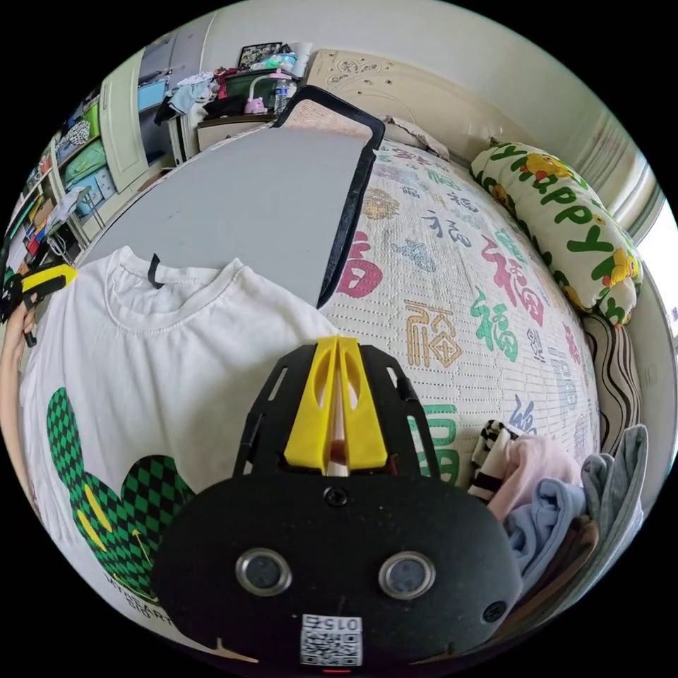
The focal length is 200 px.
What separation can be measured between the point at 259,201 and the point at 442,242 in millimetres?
317

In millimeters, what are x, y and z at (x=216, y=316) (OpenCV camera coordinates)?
(-107, -23, 151)

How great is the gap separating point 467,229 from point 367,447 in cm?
51.1

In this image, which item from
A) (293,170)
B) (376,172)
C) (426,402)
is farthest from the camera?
(376,172)

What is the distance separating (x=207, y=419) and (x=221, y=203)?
0.313 meters

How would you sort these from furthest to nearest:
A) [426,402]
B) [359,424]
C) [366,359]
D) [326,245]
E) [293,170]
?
[293,170] > [326,245] > [426,402] > [366,359] > [359,424]

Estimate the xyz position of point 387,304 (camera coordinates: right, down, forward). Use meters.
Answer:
(0.053, -0.044, 0.219)

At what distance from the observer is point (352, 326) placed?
0.198 m

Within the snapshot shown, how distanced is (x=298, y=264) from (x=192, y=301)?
11.6 cm

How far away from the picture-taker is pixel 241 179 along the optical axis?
0.909ft

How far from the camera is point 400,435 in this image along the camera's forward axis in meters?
0.065

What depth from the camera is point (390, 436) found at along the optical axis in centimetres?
6.5

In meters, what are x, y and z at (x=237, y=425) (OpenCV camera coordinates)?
(-0.073, 0.058, 0.123)

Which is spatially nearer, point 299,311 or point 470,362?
point 299,311

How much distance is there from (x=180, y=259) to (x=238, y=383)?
17.8cm

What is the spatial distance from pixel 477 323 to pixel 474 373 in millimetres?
76

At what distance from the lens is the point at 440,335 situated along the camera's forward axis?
0.214 meters

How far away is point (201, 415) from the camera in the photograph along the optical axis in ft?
0.390

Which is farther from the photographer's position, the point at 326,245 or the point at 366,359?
the point at 326,245

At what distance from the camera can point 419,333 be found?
210 millimetres

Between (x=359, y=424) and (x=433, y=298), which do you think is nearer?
(x=359, y=424)

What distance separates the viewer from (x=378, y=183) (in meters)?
0.376

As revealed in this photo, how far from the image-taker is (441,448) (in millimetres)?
162
